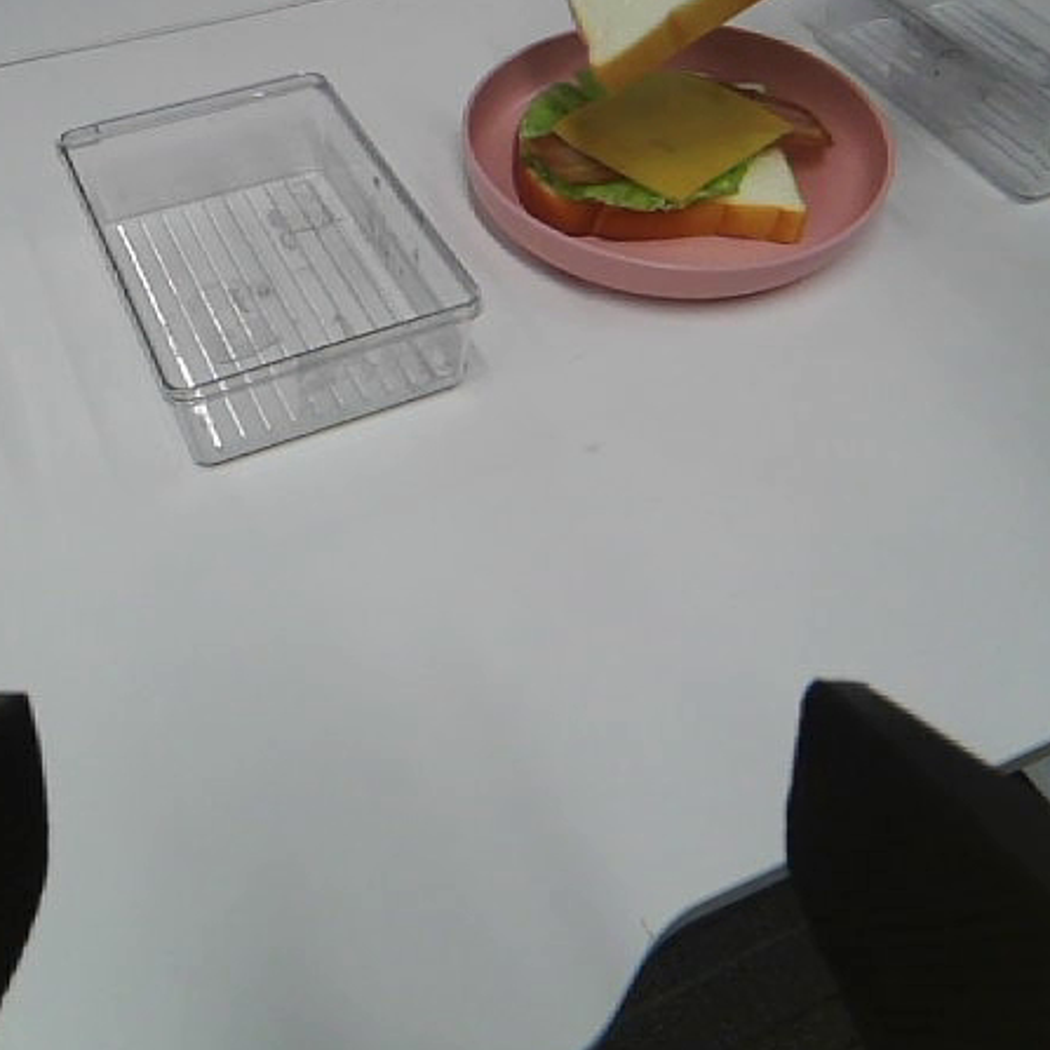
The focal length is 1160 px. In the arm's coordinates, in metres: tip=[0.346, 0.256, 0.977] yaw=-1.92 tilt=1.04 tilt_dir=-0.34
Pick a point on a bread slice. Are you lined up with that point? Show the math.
Bread slice: pixel (644, 3)
Going straight down, the gripper lands: below the picture
Gap right in the picture ≈ 0.100 m
Gap up in the picture ≈ 0.404 m
Picture right, in the arm's axes = (cos(yaw), sin(yaw)) = (cos(-1.92), sin(-1.92)) = (-0.342, -0.940)
Picture up, in the arm's axes = (-sin(yaw), cos(yaw)) = (0.940, -0.342)
Move = gap right × picture right + gap up × picture up = 0.100 × (-0.342, -0.940) + 0.404 × (0.940, -0.342) = (0.346, -0.232) m
Goal = tip + move = (0.346, 0.256) + (0.346, -0.232) = (0.692, 0.024) m
Length of the move = √(0.346² + (-0.232)²) = 0.417 m
Lined up (within 0.02 m)? 0.417 ≥ 0.02, so no
